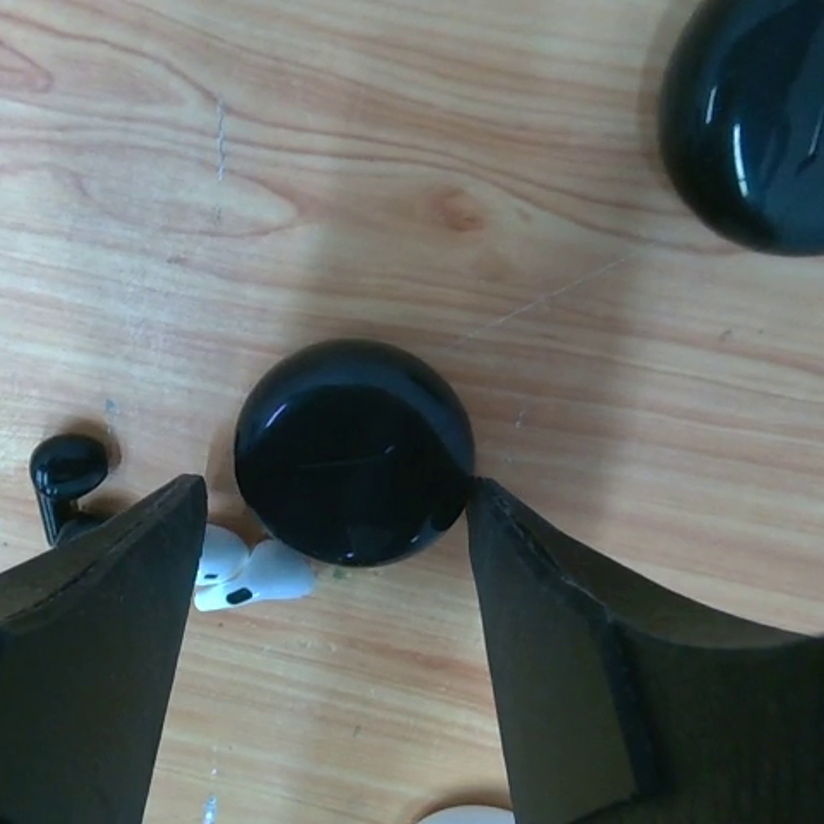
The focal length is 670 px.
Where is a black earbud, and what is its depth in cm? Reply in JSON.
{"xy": [69, 464], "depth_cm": 14.9}
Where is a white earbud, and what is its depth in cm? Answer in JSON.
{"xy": [225, 553], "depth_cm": 15.3}
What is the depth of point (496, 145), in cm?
12.1
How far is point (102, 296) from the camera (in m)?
0.14
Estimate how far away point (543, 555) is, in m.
0.10
